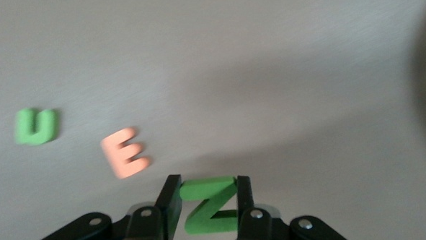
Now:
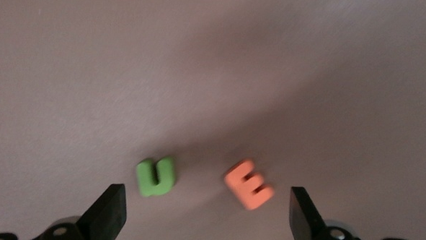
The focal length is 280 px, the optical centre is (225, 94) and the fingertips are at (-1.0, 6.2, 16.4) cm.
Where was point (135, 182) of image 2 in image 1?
[12, 126]
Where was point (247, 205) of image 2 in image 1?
[118, 173]
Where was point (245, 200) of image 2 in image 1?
[117, 167]
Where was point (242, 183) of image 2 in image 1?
[117, 150]
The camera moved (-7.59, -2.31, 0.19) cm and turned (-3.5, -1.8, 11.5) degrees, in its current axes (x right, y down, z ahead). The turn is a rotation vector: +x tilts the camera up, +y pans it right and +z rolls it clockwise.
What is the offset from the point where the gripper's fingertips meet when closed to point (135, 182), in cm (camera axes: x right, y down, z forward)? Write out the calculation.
In image 1: (12, 126)
Lens distortion: small
Without the rotation = (12, 126) rotated by (3.5, 1.8, -11.5) degrees = (36, 148)
Shift in x = 36 - 135 = -99 px
Pixels from centre = 36 - 225 = -189 px
Depth = (focal length * move right - pixels from centre * move ahead) / shift = (280 * (-7.59) - (-189) * 0.19) / (-99) = (-2125.2 - (-35.91)) / (-99) = -2089.29 / (-99) = 21.1 cm
Right of the camera = (x - centre x) * depth / focal length = (135 - 225) * 21.1 / 280 = -6.8 cm
Down from the camera = (y - centre y) * depth / focal length = (182 - 94) * 21.1 / 280 = 6.6 cm
From the fingertips = (right, down, depth) - fingertips = (-6.8, 6.6, 21.1) - (-1.0, 6.2, 16.4) = (-5.8, 0.4, 4.7) cm
Between the fingers? no
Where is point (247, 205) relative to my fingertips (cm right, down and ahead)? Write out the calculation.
In image 1: (118, 173)
Lens distortion: small
Without the rotation = (118, 173) rotated by (3.5, 1.8, -11.5) degrees = (145, 172)
Shift in x = 145 - 247 = -102 px
Pixels from centre = 145 - 225 = -80 px
Depth = (focal length * move right - pixels from centre * move ahead) / shift = (280 * (-7.59) - (-80) * 0.19) / (-102) = (-2125.2 - (-15.2)) / (-102) = -2110 / (-102) = 20.7 cm
Right of the camera = (x - centre x) * depth / focal length = (247 - 225) * 20.7 / 280 = 1.6 cm
Down from the camera = (y - centre y) * depth / focal length = (205 - 94) * 20.7 / 280 = 8.2 cm
From the fingertips = (right, down, depth) - fingertips = (1.6, 8.2, 20.7) - (-1.0, 6.2, 16.4) = (2.6, 2.0, 4.3) cm
Between the fingers? no
